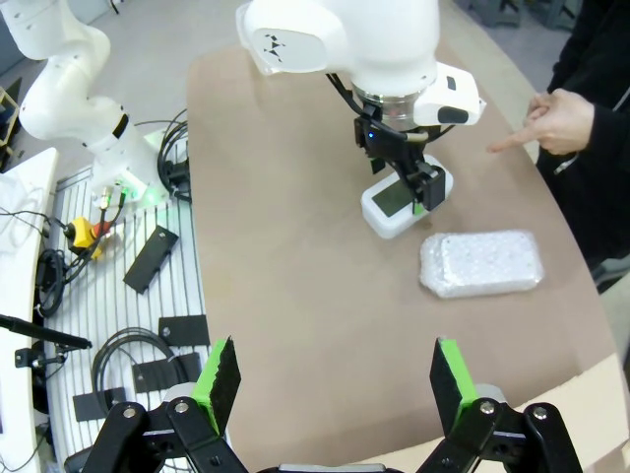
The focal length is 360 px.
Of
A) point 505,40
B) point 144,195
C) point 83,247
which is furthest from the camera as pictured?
point 505,40

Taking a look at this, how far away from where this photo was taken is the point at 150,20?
8.613ft

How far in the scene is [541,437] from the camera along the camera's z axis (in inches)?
2.86

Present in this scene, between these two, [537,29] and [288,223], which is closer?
[288,223]

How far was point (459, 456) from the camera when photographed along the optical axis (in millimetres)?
72

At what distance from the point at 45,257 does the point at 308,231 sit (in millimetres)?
700

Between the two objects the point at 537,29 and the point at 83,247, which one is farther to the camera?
the point at 537,29

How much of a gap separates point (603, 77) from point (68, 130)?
0.95 meters

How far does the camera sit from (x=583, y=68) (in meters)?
0.45

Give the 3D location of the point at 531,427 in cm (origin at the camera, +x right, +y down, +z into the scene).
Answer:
(6.1, 5.1, 7.8)

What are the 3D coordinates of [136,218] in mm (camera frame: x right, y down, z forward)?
(-428, -64, 780)

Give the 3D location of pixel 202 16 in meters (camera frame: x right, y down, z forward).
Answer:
(-0.949, -1.916, 2.461)

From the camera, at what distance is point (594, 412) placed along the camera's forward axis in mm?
282

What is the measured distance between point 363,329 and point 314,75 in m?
0.51

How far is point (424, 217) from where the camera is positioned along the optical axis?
528mm

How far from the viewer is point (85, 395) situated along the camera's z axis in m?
0.61

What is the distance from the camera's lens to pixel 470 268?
0.43 meters

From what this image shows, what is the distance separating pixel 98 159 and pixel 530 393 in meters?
0.92

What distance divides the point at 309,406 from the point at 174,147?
2.244 ft

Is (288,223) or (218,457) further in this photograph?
(288,223)

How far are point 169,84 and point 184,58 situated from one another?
0.926 feet

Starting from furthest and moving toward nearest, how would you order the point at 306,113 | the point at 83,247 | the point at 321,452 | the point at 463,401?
the point at 83,247, the point at 306,113, the point at 321,452, the point at 463,401

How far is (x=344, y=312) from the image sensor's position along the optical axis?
0.49m
